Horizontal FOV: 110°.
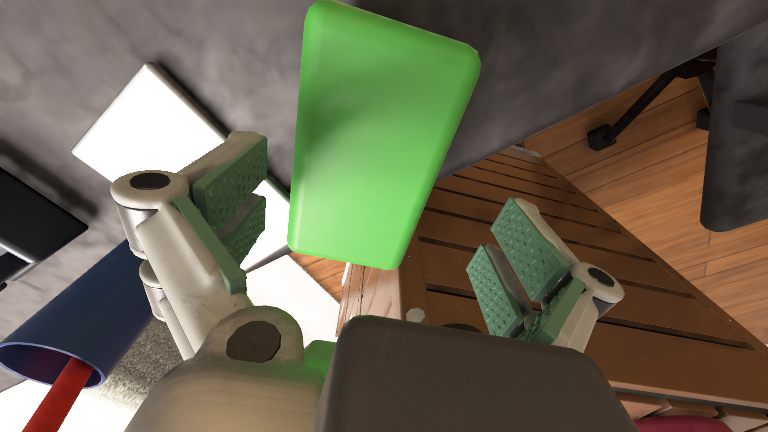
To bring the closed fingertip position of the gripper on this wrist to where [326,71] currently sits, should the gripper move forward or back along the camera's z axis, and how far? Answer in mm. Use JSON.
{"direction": "back", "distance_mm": 20}

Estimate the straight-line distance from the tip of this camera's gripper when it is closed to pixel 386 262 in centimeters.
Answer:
5.5

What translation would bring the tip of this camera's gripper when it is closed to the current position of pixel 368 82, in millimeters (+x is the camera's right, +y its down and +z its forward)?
(-6, -57, -17)

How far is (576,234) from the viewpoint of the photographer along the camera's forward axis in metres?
0.478

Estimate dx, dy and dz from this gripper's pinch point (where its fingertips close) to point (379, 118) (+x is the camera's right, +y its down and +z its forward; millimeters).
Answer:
(-1, -44, -8)

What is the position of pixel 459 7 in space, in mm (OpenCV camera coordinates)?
(51, -140, 184)

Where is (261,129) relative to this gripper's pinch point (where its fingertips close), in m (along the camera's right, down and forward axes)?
(-0.103, -0.072, 0.094)

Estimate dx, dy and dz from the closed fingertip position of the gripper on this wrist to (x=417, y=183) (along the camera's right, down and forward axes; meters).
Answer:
(0.019, -0.016, 0.011)

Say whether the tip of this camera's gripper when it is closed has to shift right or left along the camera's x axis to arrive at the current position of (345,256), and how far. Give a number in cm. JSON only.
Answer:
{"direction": "left", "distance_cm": 2.4}

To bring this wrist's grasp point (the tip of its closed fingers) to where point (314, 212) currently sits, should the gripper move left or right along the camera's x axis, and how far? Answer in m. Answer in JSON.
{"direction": "left", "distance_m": 0.039}

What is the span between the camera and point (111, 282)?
0.751 ft

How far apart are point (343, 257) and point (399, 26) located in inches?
5.06

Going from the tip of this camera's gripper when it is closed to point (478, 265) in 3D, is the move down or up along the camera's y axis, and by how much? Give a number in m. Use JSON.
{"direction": "down", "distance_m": 0.028}

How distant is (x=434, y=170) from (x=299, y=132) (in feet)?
0.233

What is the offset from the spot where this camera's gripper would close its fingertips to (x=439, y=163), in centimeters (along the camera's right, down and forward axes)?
(3.0, -2.6, 0.7)

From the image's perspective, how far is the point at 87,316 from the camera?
0.675 feet

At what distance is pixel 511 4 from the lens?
0.600 feet

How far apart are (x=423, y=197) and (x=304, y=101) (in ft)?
0.255

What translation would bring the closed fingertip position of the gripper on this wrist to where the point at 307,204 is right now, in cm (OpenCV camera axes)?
(-4.3, -0.5, 1.9)

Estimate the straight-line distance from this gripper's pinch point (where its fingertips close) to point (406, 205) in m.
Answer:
0.024
